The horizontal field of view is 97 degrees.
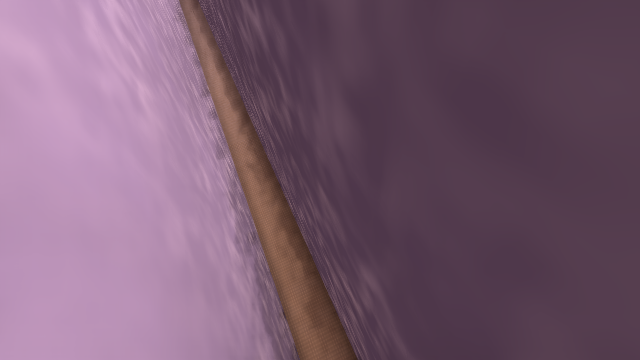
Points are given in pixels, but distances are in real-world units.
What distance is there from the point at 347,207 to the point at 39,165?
189 mm

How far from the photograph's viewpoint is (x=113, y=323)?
0.468 feet

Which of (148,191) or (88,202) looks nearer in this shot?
(88,202)

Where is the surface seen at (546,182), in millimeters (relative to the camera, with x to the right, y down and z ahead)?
(49, 1, 61)

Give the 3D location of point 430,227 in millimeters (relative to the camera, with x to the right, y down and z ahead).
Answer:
(45, 19, 117)

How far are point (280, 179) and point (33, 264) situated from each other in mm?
898

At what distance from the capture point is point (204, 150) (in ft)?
2.068

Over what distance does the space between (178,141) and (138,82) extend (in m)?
0.101

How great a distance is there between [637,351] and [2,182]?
20.0 centimetres

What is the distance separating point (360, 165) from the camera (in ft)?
0.551

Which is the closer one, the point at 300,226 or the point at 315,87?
the point at 315,87

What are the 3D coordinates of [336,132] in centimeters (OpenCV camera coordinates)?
(1.1, -3.1, 18.7)

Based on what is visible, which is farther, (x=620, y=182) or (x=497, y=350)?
(x=497, y=350)

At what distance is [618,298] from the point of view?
0.184ft

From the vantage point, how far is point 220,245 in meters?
0.427

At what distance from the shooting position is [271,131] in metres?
0.626

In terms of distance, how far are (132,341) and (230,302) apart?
21.9 cm

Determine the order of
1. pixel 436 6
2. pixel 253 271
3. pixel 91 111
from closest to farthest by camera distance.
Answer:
1. pixel 436 6
2. pixel 91 111
3. pixel 253 271

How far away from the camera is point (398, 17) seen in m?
0.086

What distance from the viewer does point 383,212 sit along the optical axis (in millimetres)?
162

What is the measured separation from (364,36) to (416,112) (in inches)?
1.48

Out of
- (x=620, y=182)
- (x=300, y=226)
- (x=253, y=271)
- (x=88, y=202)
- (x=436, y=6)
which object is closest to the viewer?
(x=620, y=182)

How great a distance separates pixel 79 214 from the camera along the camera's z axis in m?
0.150
